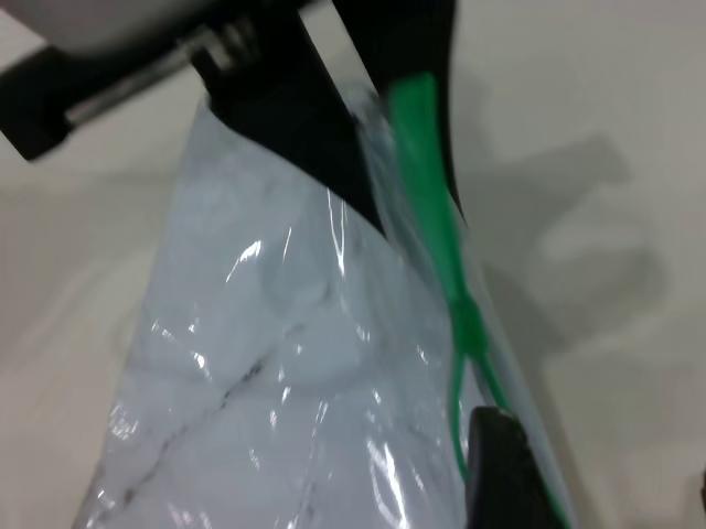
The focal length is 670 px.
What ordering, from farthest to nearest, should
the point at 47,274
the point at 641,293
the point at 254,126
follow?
the point at 47,274 > the point at 641,293 > the point at 254,126

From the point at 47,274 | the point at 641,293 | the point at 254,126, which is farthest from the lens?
the point at 47,274

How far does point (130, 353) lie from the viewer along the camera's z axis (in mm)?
326

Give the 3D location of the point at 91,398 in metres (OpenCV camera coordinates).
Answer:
(-0.123, 0.062, 0.325)

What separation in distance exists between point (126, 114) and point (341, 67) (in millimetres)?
133

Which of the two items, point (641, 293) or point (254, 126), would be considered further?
point (641, 293)

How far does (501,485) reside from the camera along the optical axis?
95 millimetres

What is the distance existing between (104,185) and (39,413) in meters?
0.127

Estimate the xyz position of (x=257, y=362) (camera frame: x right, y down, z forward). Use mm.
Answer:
(-40, 41, 299)

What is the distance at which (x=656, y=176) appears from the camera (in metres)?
0.273

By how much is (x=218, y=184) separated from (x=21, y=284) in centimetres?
12.4

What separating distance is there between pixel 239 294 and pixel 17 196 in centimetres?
17.3

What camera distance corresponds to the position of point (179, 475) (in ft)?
0.958

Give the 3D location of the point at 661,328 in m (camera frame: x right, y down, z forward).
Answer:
(0.116, 0.022, 0.250)

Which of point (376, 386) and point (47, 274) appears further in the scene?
point (47, 274)

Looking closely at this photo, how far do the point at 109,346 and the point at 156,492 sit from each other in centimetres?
7.8

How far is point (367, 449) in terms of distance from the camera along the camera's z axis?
0.268 metres

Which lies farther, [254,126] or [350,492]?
[350,492]

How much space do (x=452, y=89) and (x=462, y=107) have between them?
0.012 meters

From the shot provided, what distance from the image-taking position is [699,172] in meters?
0.268

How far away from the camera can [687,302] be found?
0.250m

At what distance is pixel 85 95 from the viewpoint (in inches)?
6.41

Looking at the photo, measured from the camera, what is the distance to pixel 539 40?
1.040ft
